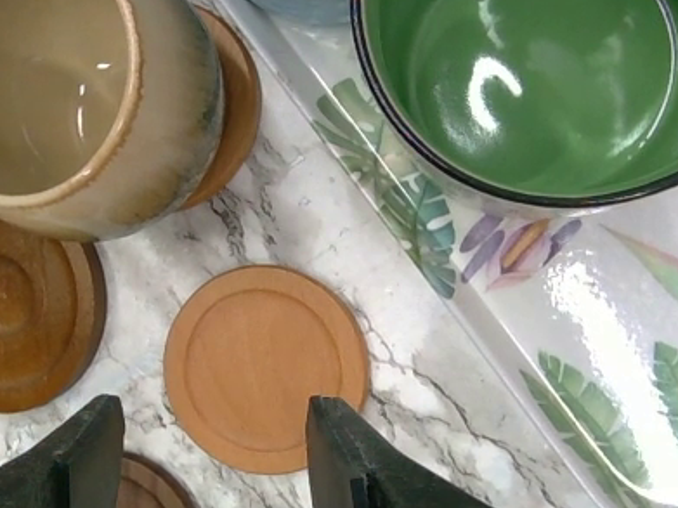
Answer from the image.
Prompt: How much reach is still needed along the approach axis to get level with the leaf-patterned tray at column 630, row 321? Round it.
Response: 8 centimeters

Prompt: What is the remaining forward travel for the fingers to reach the green cup? Round it.
Response: 14 centimeters

Prompt: Estimate the left/right move needed to align the gripper with the green cup. Round it.
Response: right: 12 centimeters

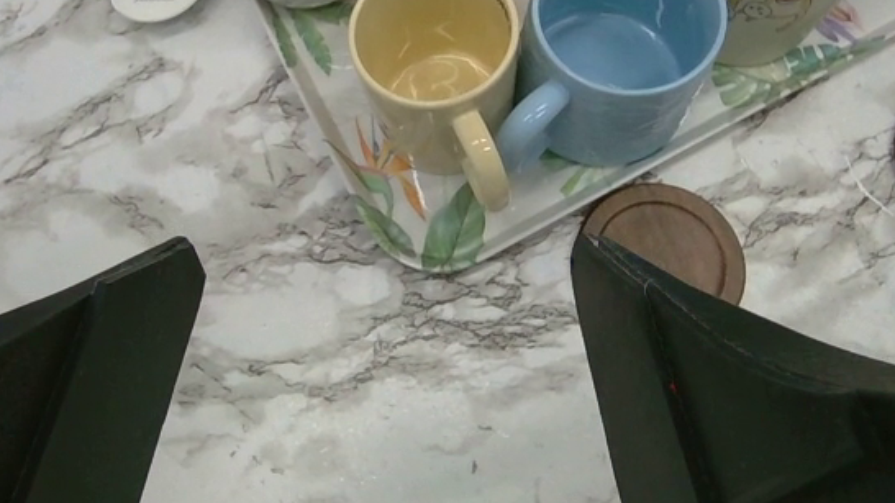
Prompt: How much reach is still needed along the approach axis to get level with the leaf-patterned tray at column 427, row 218? Round it.
Response: 13 centimeters

Prompt: What is the remaining forward travel for the fingers to reach the dark coaster at column 674, row 228? Round it.
Response: 12 centimeters

Prompt: Estimate the left/right move needed to align the gripper with the dark coaster at column 674, row 228. Round it.
Response: right: 15 centimeters

